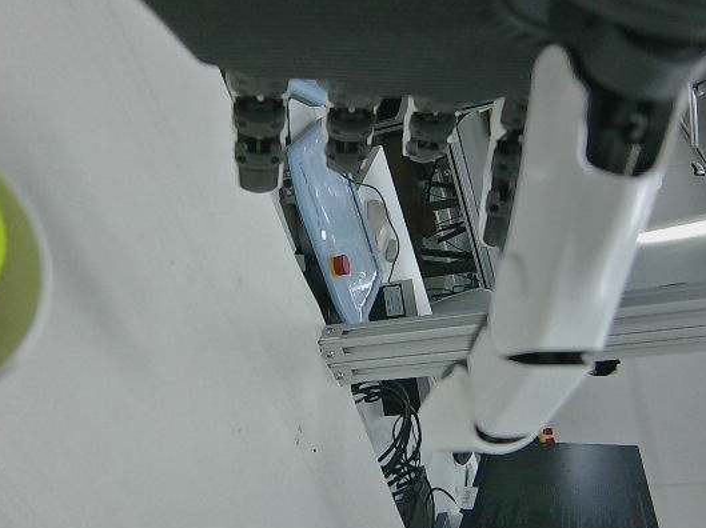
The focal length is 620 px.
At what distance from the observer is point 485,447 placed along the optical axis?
0.14 m

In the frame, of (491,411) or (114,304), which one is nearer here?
(491,411)

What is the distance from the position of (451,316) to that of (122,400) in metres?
0.38

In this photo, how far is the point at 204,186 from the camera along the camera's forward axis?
52.8cm

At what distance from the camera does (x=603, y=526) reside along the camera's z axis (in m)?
1.00

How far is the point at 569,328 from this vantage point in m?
0.10

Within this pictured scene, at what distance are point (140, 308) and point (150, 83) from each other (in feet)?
0.58

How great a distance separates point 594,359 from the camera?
0.11 meters

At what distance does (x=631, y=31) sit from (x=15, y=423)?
0.35 m

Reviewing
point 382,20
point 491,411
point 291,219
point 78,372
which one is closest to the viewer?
point 382,20

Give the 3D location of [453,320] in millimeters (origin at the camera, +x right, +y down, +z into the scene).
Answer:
(110, 62, 677)

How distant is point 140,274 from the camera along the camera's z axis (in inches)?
17.22

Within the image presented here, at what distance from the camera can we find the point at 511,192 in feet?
0.51

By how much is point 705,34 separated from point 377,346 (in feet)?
2.11

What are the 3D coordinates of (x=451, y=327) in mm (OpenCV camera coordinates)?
(108, 69, 675)

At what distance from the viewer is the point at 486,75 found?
3.58 inches

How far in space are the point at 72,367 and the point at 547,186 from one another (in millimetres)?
349

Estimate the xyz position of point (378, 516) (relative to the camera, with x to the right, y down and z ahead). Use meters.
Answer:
(0.032, 0.321, 0.792)

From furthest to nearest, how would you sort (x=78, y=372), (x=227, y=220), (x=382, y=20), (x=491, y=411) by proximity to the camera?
1. (x=227, y=220)
2. (x=78, y=372)
3. (x=491, y=411)
4. (x=382, y=20)

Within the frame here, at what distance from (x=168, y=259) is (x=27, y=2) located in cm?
19.1

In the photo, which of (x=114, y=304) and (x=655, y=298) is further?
(x=655, y=298)

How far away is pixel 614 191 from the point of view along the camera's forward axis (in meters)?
0.08

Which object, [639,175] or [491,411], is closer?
[639,175]
